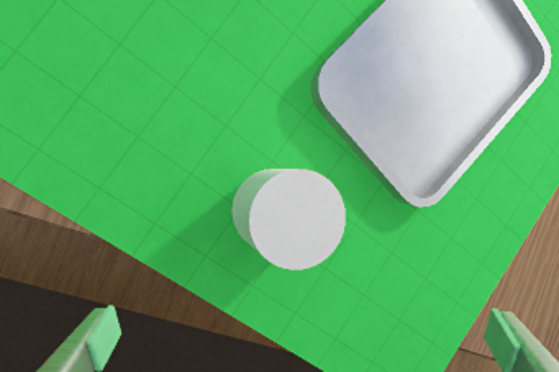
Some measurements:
How would you describe where the tray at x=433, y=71 is, relative to the fingers, on all three gripper axes? Reply in plain English.
Answer: 8.3 centimetres right, 4.2 centimetres up and 17.9 centimetres forward from the fingertips.
my fingertips and the point at x=228, y=97: how far apart? Reply in plain English.
Answer: Approximately 14.5 centimetres.
Before grasping the point at x=164, y=90, does the gripper need to go left?
Answer: yes
Ignoring left-right and up-down, how far ahead of the fingers along the gripper's axis is the cylinder? Reply in plain English.
Answer: Approximately 7.5 centimetres.
How far must you still advance to be level with the point at x=164, y=90? Reply in plain English.
Answer: 12.6 centimetres along the approach axis.
